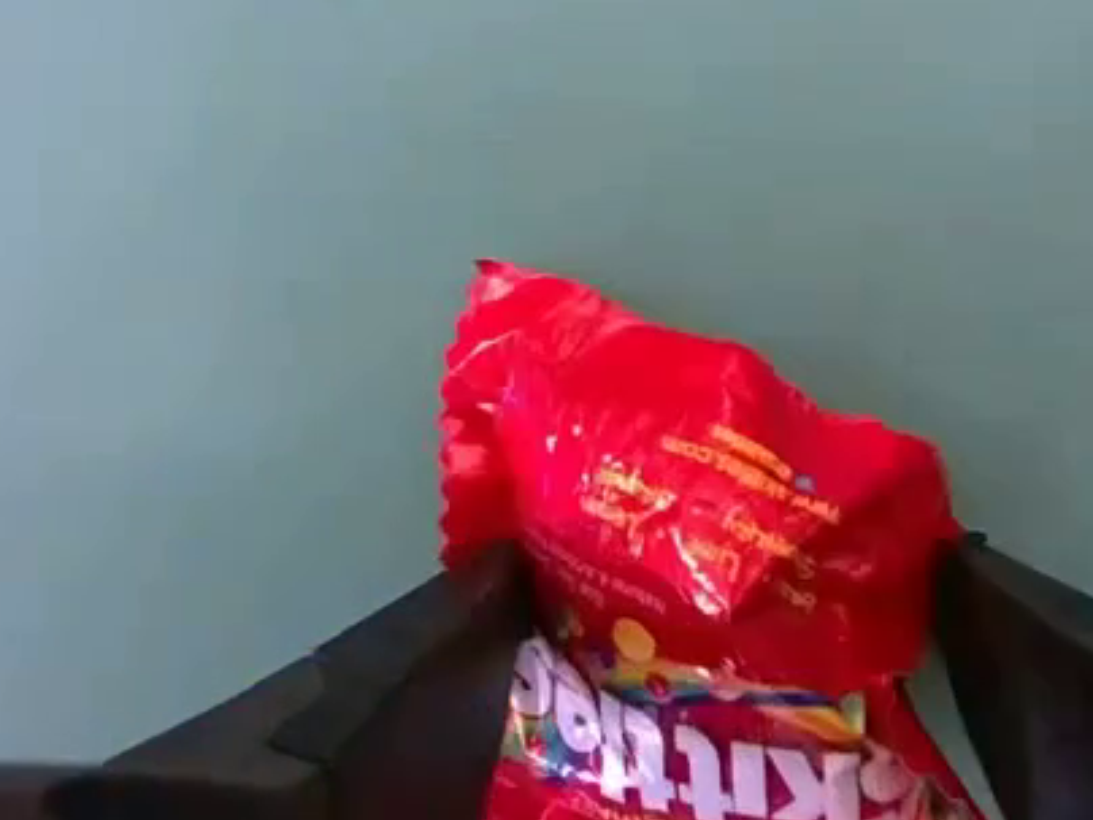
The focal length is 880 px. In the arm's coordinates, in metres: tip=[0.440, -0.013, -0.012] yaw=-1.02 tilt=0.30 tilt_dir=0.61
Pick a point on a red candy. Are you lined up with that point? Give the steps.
Red candy: pixel (699, 518)
Spot straight below the gripper: (732, 581)
Error right in the image ≈ -0.005 m
Error up in the image ≈ 0.011 m
Image right, in the arm's axes = (cos(yaw), sin(yaw)) = (cos(-1.02), sin(-1.02)) = (0.523, -0.852)
Image up, in the arm's axes = (-sin(yaw), cos(yaw)) = (0.852, 0.523)
Move = error right × image right + error up × image up = -0.005 × (0.523, -0.852) + 0.011 × (0.852, 0.523) = (0.007, 0.010) m
New position = tip + move = (0.440, -0.013) + (0.007, 0.010) = (0.447, -0.003) m
Distance to move = √(0.007² + 0.010²) = 0.012 m
Lined up (within 0.02 m)? 0.012 < 0.02, so yes
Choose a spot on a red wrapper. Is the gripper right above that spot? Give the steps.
Red wrapper: pixel (550, 607)
Spot straight below the gripper: (732, 581)
Error right in the image ≈ -0.020 m
Error up in the image ≈ 0.000 m
Image right, in the arm's axes = (cos(yaw), sin(yaw)) = (cos(-1.02), sin(-1.02)) = (0.523, -0.852)
Image up, in the arm's axes = (-sin(yaw), cos(yaw)) = (0.852, 0.523)
Move = error right × image right + error up × image up = -0.020 × (0.523, -0.852) + 0.000 × (0.852, 0.523) = (-0.010, 0.017) m
New position = tip + move = (0.440, -0.013) + (-0.010, 0.017) = (0.430, 0.004) m
Distance to move = √((-0.010)² + 0.017²) = 0.01972 m
Lined up (within 0.02 m)? 0.01972 < 0.02, so yes
